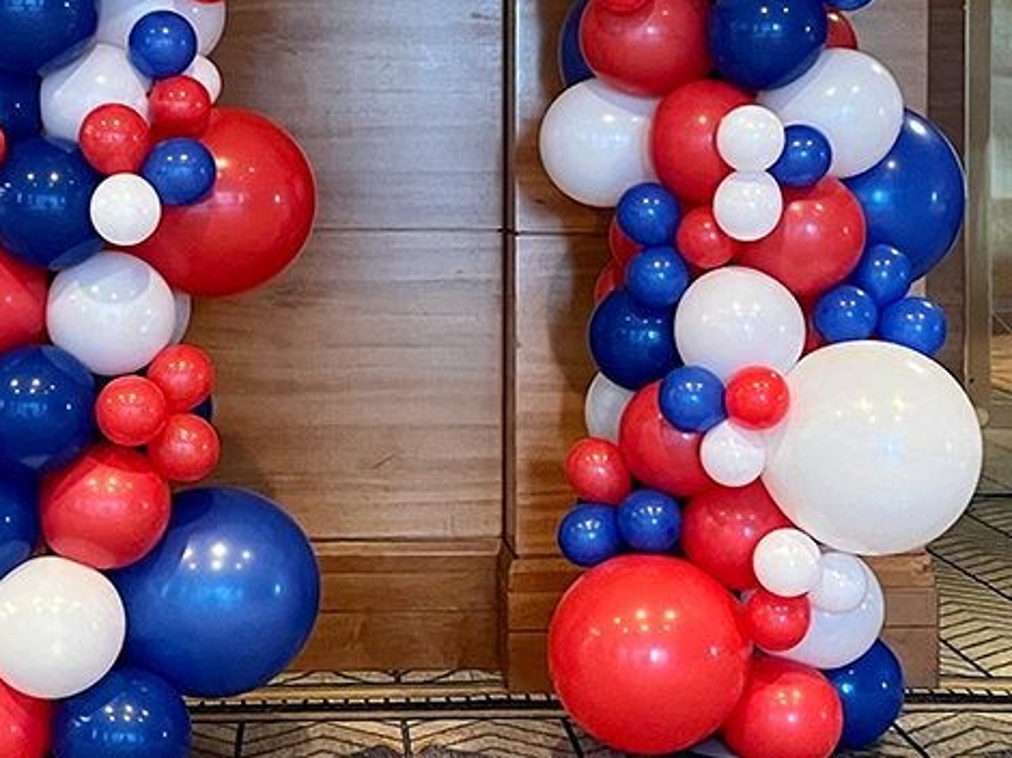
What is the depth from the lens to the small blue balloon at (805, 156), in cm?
268.0
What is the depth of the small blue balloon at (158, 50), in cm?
258.0
